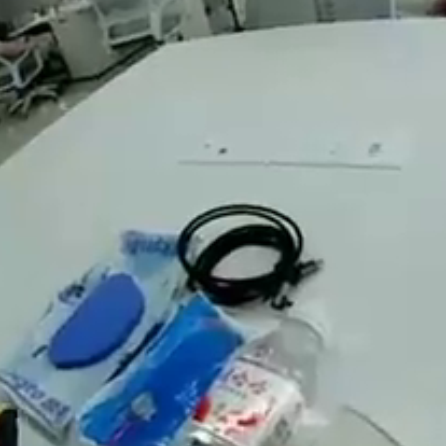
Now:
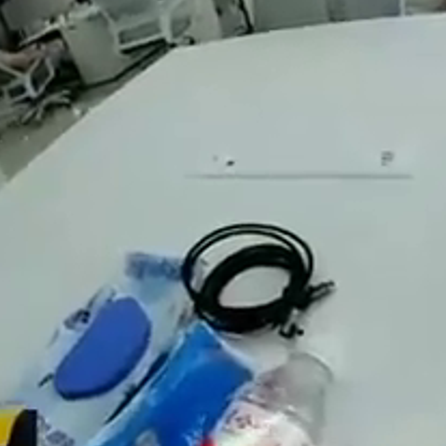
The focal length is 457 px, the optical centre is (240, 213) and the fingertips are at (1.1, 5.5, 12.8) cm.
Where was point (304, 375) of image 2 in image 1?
[296, 343]
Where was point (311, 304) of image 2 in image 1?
[301, 280]
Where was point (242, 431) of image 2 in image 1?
[238, 389]
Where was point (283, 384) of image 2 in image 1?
[277, 347]
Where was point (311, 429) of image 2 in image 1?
[304, 389]
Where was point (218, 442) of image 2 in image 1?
[215, 400]
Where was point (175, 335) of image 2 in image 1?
[169, 306]
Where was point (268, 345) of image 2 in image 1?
[260, 316]
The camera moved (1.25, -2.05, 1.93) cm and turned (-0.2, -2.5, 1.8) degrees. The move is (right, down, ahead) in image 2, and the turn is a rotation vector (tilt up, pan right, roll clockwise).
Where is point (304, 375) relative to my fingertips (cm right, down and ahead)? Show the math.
Same point in image 1: (296, 343)
Lens distortion: too large to triangulate
Estimated depth ≈ 27.9 cm
Right of the camera ≈ 4.1 cm
Down from the camera ≈ 10.5 cm
From the fingertips = (right, down, depth) - fingertips = (4.1, 10.5, 27.9) - (1.1, 5.5, 12.8) = (3.0, 5.0, 15.1) cm
Between the fingers? no
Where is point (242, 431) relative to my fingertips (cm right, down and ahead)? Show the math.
Same point in image 1: (238, 389)
Lens distortion: too large to triangulate
Estimated depth ≈ 23.5 cm
Right of the camera ≈ 0.1 cm
Down from the camera ≈ 12.3 cm
From the fingertips = (right, down, depth) - fingertips = (0.1, 12.3, 23.5) - (1.1, 5.5, 12.8) = (-1.0, 6.8, 10.7) cm
Between the fingers? no
